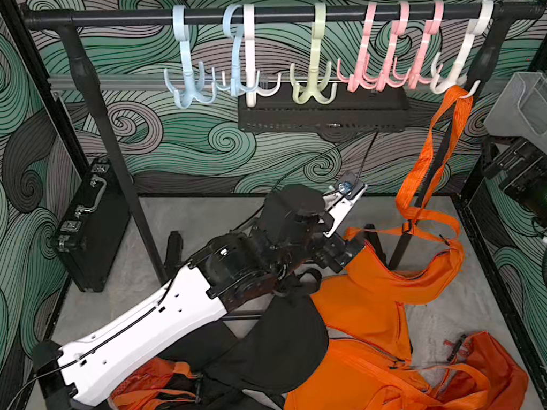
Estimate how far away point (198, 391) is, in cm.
79.0
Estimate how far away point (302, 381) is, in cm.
83.1
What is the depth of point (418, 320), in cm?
96.3
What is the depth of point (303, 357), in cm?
86.0
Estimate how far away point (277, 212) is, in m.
0.444
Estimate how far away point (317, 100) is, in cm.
57.7
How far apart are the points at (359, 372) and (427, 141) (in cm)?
51.7
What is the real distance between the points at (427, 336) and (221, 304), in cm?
68.3
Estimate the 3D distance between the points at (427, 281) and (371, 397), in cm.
27.6
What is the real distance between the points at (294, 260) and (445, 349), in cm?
62.1
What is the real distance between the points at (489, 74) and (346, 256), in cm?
33.8
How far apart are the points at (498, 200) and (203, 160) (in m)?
0.877
